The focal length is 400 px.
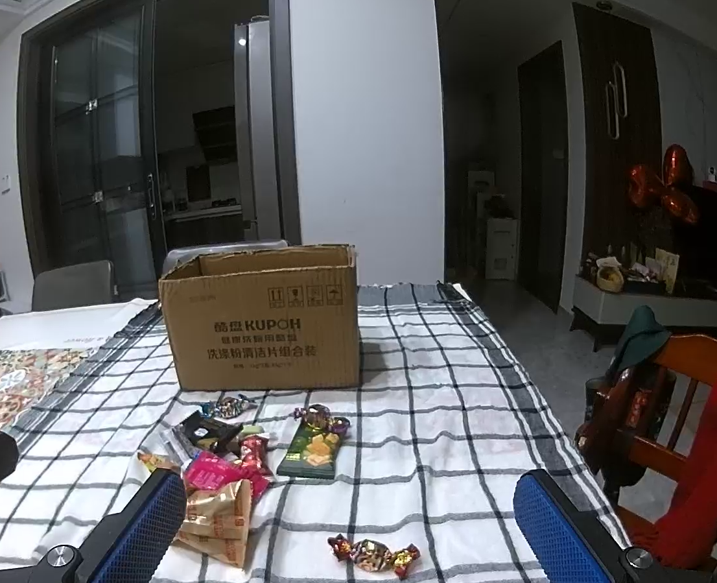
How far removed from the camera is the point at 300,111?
1504 millimetres

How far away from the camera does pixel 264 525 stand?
26.3 centimetres

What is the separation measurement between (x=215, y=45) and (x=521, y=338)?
3592mm

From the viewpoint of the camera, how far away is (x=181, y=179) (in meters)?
3.754

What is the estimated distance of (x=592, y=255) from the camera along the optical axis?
2.302 metres

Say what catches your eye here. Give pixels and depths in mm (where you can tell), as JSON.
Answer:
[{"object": "green pack", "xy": [312, 452], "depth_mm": 342}, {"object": "pink pack", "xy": [215, 476], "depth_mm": 283}, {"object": "wooden chair", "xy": [703, 362]}]

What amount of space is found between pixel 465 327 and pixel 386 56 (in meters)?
1.280

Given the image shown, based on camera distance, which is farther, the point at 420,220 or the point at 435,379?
the point at 420,220

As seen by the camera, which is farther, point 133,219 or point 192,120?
point 192,120

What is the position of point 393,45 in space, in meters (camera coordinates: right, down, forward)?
(0.143, -1.018, 1.411)

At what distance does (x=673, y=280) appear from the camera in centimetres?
202.4

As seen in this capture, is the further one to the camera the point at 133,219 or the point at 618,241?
the point at 618,241

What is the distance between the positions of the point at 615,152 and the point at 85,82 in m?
3.121

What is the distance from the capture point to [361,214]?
1623 millimetres

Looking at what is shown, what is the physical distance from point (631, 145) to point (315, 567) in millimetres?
2883

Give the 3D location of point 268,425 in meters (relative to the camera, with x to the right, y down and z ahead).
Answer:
(-0.096, 0.142, 0.402)

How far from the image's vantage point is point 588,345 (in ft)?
7.286

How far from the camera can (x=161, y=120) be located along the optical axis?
11.322 ft
